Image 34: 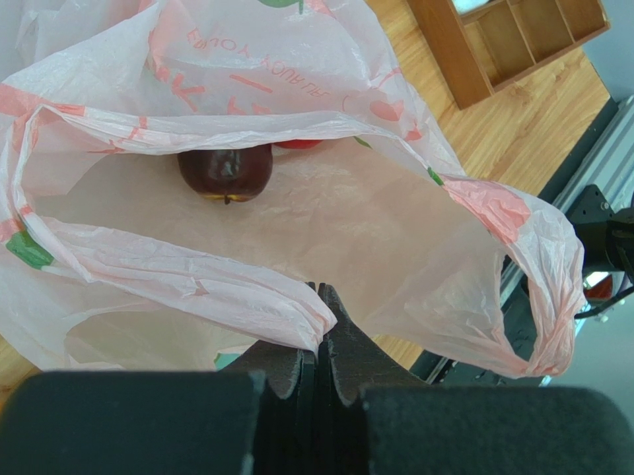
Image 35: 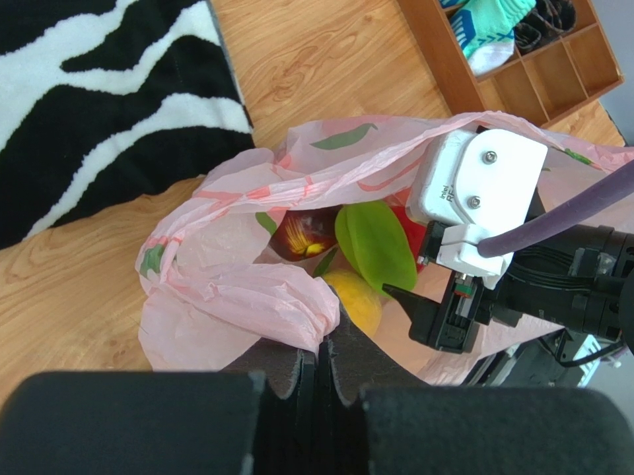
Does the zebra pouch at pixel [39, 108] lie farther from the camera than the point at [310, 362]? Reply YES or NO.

YES

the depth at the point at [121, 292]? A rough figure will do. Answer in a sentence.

Its depth is about 368mm.

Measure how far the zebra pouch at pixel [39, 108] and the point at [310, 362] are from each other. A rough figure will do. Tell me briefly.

Somewhere around 333mm.

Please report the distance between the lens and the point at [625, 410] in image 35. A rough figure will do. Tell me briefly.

Roughly 579mm.

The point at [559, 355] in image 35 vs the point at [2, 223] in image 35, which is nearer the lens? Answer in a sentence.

The nearer one is the point at [2, 223] in image 35.

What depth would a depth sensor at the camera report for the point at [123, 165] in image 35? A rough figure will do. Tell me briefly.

347mm or so.

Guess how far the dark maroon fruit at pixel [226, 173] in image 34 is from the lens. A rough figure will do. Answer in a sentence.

The camera is 324mm from the dark maroon fruit at pixel [226, 173] in image 34.

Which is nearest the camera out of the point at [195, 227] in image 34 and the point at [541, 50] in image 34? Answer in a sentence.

That would be the point at [195, 227] in image 34.

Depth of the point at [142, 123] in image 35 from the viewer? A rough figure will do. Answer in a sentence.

It's roughly 361mm from the lens.

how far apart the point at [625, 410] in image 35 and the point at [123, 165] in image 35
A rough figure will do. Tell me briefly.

Around 694mm.

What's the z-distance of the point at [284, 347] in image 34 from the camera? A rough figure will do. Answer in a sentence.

The point at [284, 347] in image 34 sits about 91mm away.

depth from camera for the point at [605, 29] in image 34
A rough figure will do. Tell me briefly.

Roughly 559mm.

